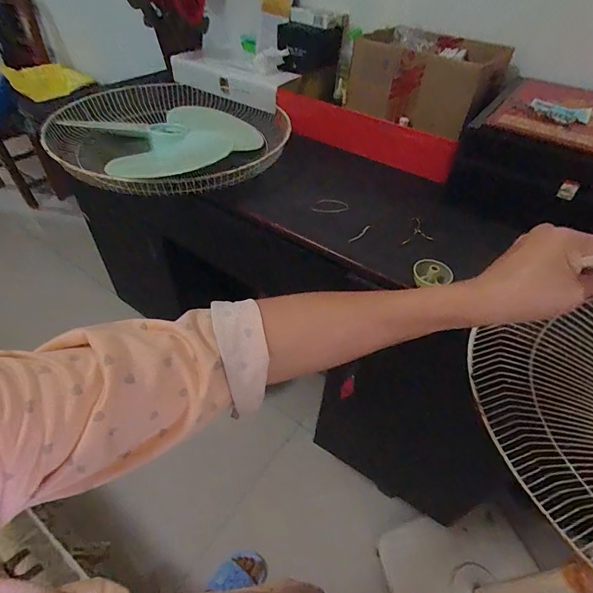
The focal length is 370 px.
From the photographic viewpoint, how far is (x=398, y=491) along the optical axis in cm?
93.0

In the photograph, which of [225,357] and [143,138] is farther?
[143,138]

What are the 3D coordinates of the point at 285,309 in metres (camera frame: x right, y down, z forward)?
(-0.009, 0.011, 0.308)

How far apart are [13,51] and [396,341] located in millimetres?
2296

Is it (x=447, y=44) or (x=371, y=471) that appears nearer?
(x=447, y=44)

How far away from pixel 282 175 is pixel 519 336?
0.50 meters

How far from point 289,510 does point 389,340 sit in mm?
916

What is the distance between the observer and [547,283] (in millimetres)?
258

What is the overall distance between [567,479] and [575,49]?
943 mm

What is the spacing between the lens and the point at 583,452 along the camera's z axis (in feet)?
1.40

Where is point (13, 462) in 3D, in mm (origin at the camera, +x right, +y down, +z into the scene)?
(-152, 90, 198)

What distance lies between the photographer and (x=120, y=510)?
1012mm

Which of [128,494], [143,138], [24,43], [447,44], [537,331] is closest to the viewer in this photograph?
[537,331]

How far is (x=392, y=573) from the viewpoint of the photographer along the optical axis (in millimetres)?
891

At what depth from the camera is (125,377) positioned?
0.23m

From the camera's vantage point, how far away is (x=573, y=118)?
57.1 centimetres

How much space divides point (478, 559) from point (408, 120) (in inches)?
40.06

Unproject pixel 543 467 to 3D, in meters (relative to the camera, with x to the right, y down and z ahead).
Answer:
(0.311, 0.216, 0.462)

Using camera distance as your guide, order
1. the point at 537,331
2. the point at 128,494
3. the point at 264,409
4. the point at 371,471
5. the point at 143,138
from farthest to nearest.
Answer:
the point at 264,409
the point at 128,494
the point at 371,471
the point at 143,138
the point at 537,331

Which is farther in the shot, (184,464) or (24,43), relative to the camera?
(24,43)

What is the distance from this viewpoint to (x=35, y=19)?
4.771 ft

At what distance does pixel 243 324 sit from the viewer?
0.929 ft

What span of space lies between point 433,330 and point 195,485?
3.381 feet
